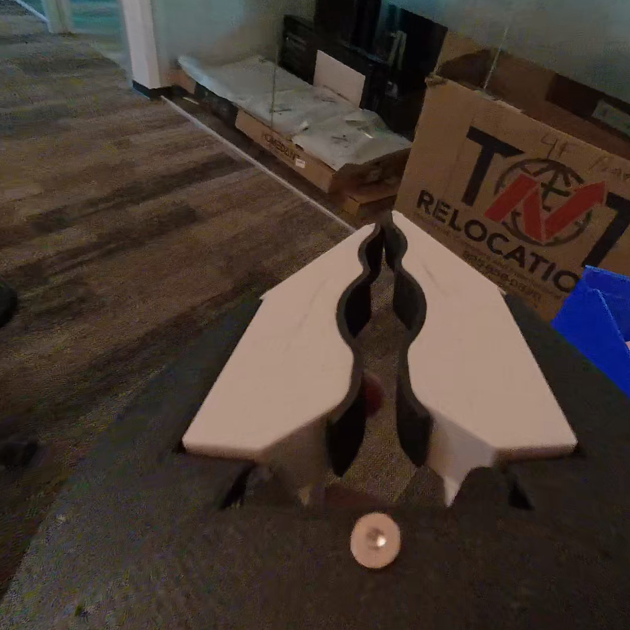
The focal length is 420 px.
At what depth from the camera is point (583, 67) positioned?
0.925 meters

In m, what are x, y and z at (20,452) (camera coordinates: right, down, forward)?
(-0.654, 0.296, 1.160)

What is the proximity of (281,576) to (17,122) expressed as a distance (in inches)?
105.88

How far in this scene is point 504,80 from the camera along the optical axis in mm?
1401

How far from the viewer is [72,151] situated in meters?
2.044

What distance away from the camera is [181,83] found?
2.403 metres

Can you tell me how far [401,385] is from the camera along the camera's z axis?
79 millimetres

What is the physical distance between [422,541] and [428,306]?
1.93 inches

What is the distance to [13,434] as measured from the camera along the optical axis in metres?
1.233

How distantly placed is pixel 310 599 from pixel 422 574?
13mm

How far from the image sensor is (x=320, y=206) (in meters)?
2.003

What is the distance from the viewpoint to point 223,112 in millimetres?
2229

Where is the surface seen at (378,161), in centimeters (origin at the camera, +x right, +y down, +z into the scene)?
(34.0, -79.8, 201.3)

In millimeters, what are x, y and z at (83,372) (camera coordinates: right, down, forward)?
(-628, 140, 1353)

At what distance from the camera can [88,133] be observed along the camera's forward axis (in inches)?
84.94
